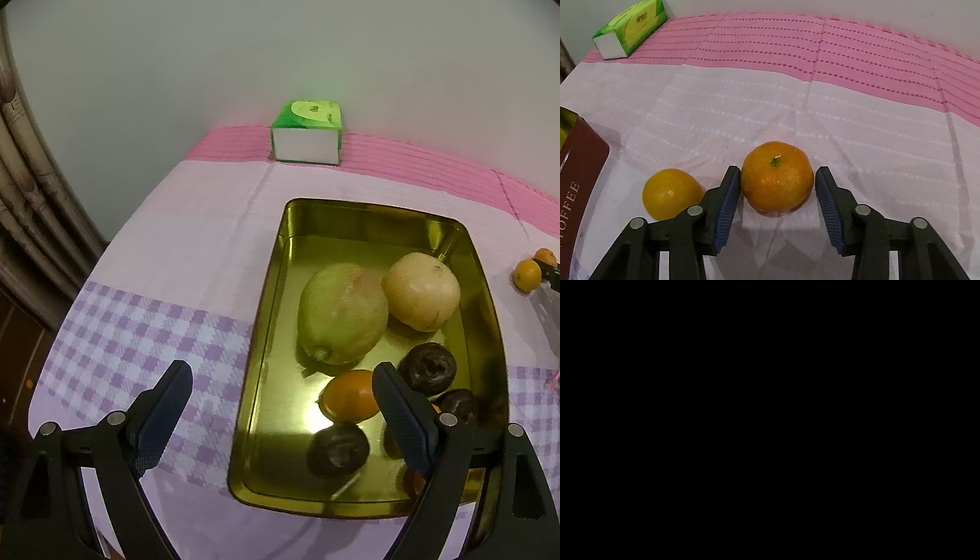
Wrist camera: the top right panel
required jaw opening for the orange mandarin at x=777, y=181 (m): 0.039
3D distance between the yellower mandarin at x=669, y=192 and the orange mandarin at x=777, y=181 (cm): 5.8
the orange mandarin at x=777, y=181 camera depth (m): 0.094
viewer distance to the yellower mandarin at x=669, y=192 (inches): 3.6
